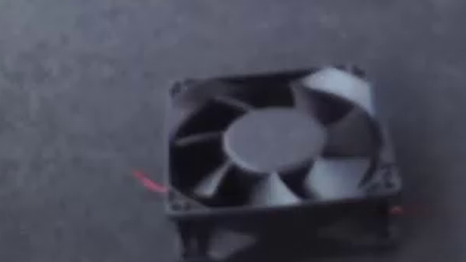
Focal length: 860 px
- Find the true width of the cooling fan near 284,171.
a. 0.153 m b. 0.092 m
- b
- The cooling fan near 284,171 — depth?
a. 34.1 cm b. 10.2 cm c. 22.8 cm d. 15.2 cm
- a
